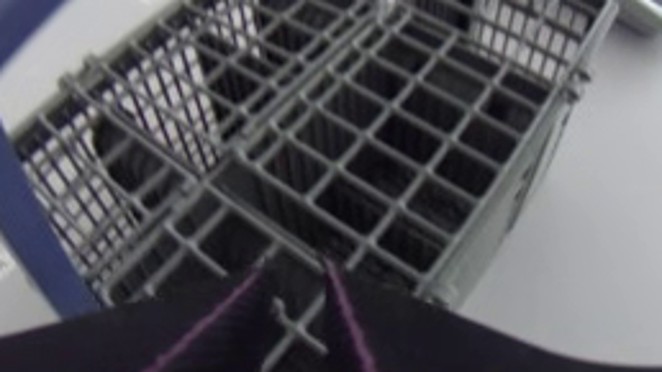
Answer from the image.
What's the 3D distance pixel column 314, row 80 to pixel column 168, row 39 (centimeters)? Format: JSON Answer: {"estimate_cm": 6.7}
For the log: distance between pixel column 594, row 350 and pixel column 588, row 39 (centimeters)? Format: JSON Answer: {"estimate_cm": 14.8}
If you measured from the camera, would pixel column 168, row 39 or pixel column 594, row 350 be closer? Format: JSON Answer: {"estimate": "pixel column 168, row 39"}
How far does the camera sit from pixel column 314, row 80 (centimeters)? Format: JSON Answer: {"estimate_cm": 19.3}
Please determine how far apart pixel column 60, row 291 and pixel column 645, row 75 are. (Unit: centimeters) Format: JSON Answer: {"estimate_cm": 36.8}
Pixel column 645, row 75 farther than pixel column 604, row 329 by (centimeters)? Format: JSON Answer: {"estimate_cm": 9.1}
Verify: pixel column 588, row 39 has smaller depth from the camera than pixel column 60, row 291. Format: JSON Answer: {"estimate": false}
